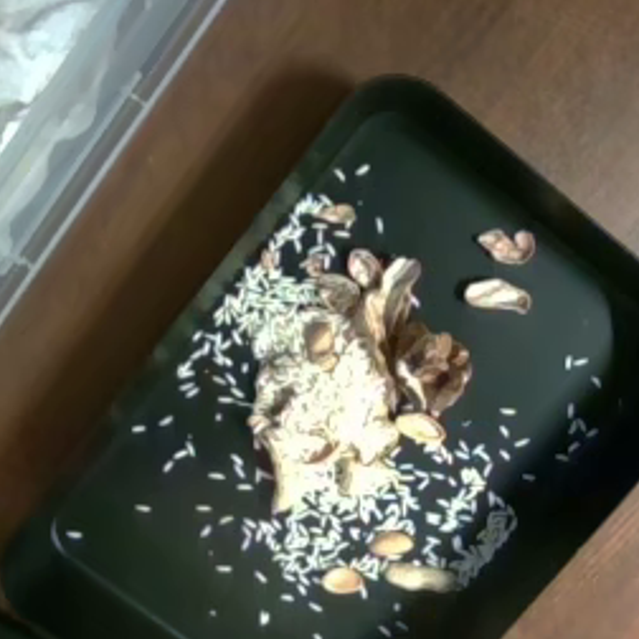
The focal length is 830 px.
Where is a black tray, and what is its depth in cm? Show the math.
Position in the image: (115, 584)
Edge pixels: (184, 316), (534, 597)
Apparent span = √((534 − 184)² + (597 − 316)²) = 449 px
Physical span ≈ 19.6 cm
Distance = focal length × physical span ÷ apparent span = 830 × 19.6 ÷ 449 = 36.2 cm
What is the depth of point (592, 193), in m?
0.357
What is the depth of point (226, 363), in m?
0.361
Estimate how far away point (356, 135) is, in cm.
34.8
